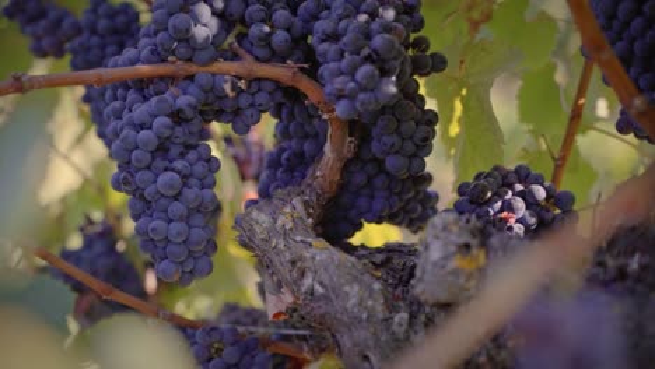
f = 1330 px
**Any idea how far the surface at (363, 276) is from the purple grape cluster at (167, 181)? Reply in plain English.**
Approximately 13.3 centimeters.

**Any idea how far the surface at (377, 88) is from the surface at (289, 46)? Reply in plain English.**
Approximately 7.9 centimeters.

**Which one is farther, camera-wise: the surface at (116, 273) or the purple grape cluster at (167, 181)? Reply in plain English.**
Probably the surface at (116, 273).

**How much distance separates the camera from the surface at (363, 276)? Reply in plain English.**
I'd estimate 77.4 centimeters.

